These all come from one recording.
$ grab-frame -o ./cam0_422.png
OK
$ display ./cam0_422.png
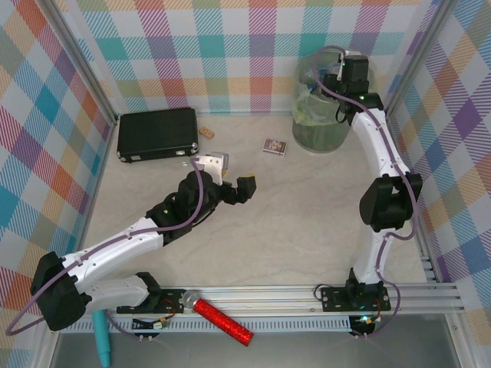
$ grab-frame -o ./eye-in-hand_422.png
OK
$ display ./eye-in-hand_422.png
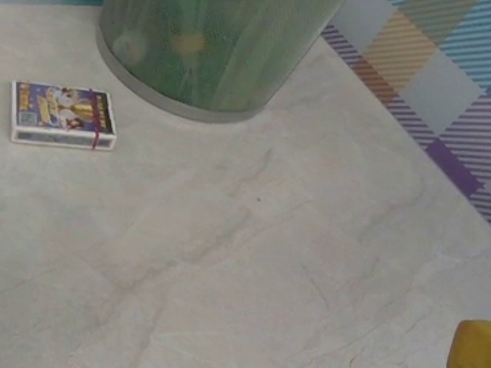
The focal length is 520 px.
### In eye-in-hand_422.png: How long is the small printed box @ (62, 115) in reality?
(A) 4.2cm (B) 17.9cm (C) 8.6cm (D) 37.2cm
(C)

